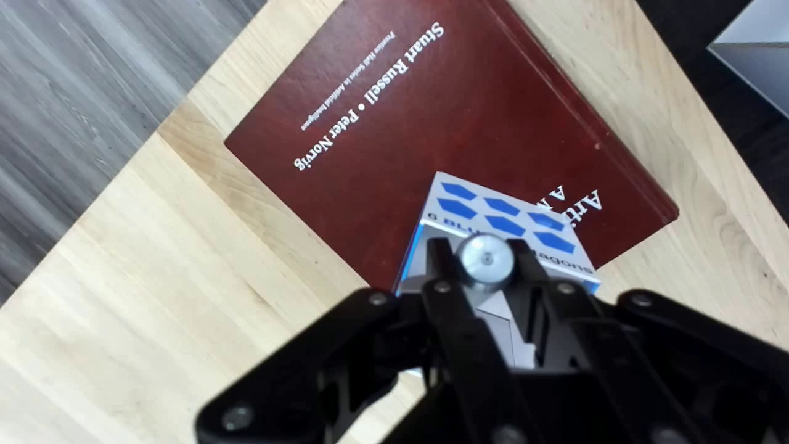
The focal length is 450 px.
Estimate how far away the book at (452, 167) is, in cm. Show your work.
Real size ~ 19.2 cm
Opposite edges: (355, 270), (553, 63)
Size in pixels = sqrt((553 - 355)**2 + (270 - 63)**2) = 286 px
Distance = focal length * real size / size in pixels = 450 * 19.2 / 286 = 30.2 cm
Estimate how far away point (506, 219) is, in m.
0.257
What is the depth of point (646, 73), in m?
0.296
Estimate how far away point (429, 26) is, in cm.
26.9
